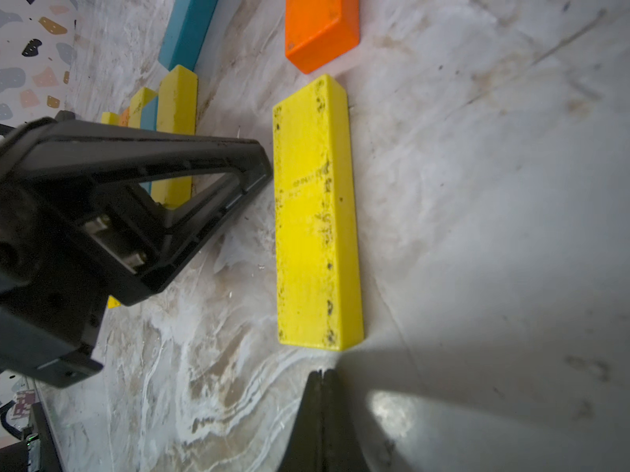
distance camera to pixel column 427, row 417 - 7.6 centimetres
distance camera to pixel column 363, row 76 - 10.0 centimetres
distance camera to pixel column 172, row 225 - 13.5 centimetres
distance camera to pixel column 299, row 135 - 9.9 centimetres
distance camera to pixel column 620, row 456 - 5.3 centimetres
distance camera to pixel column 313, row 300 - 8.8 centimetres
